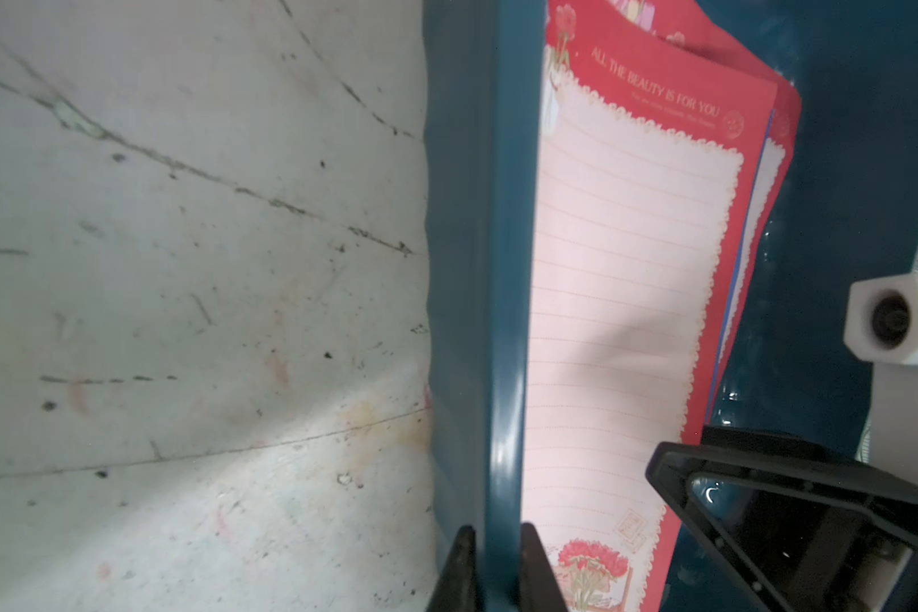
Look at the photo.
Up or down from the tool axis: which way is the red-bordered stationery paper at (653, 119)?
up
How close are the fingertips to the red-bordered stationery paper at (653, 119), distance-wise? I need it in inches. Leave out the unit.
5.6
